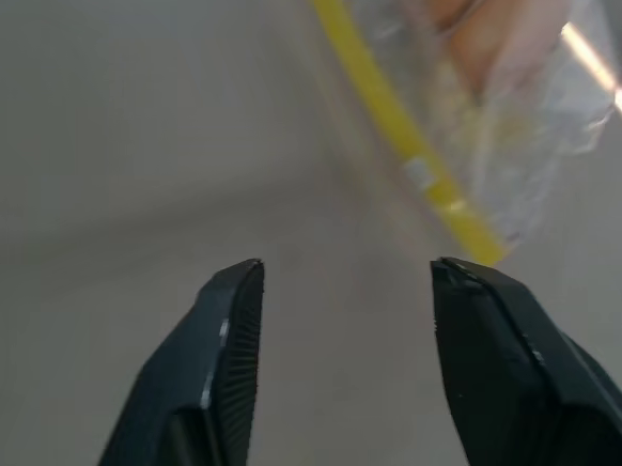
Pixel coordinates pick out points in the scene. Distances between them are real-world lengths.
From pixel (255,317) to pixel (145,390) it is 3 cm.
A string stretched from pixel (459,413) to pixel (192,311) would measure 5 cm.
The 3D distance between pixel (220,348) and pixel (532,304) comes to 5 cm.
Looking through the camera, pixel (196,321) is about 7 cm away.
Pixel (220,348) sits 6 cm from the camera.
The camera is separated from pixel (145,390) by 6 cm.
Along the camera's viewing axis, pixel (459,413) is 8 cm out.
